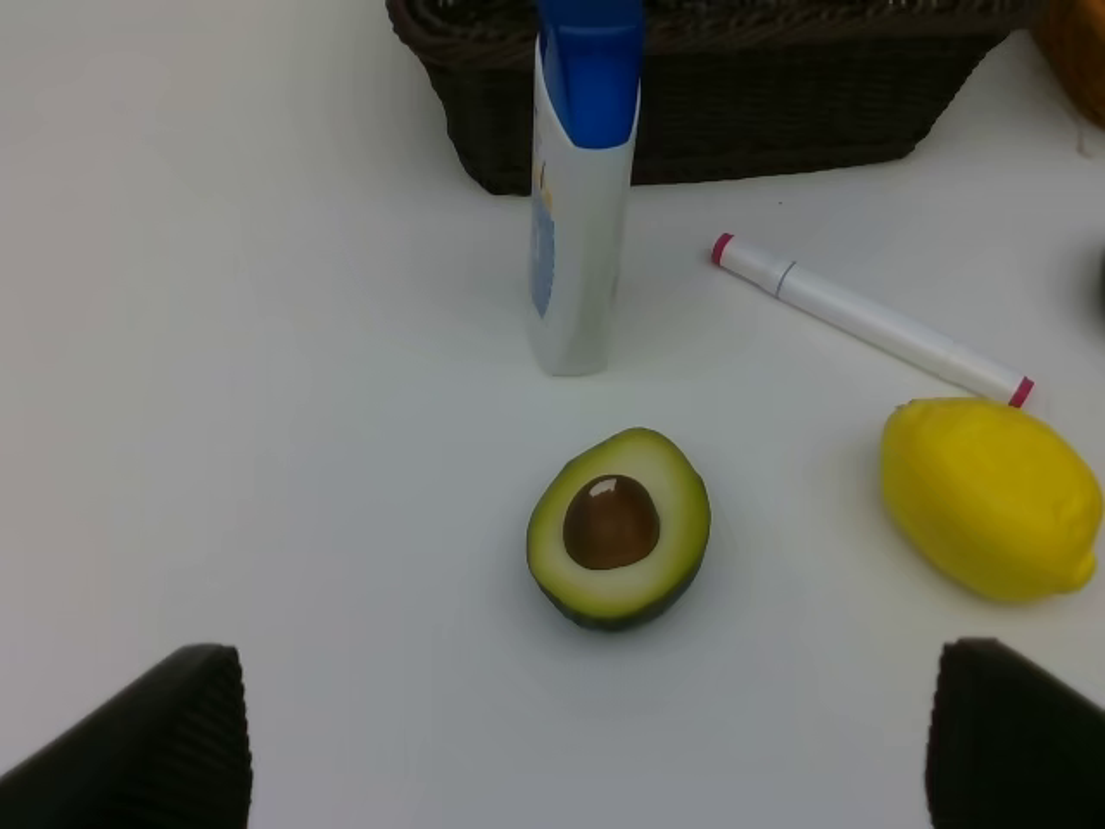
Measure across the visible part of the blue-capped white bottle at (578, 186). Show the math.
Actual span ≈ 3.7 cm
Edge pixels: (532, 185), (628, 189)
Apparent span = √((628 − 532)² + (189 − 185)²) = 96 px
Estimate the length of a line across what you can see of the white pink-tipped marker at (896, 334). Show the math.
Actual span ≈ 15.5 cm
Edge pixels: (714, 245), (1024, 398)
Apparent span = √((1024 − 714)² + (398 − 245)²) = 346 px
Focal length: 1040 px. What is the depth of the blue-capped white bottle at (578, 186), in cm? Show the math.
Depth = focal length × actual span / apparent span = 1040 × 3.7 / 96 = 40.1 cm
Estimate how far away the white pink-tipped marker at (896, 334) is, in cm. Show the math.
Depth = focal length × actual span / apparent span = 1040 × 15.5 / 346 = 46.6 cm
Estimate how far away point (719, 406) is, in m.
0.462
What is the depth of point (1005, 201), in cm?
54.5
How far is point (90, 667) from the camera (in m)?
0.382
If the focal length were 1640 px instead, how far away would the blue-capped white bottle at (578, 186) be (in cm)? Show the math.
Depth = focal length × actual span / apparent span = 1640 × 3.7 / 96 = 63.2 cm
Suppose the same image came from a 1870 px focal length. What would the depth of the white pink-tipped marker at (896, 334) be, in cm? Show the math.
Depth = focal length × actual span / apparent span = 1870 × 15.5 / 346 = 83.8 cm
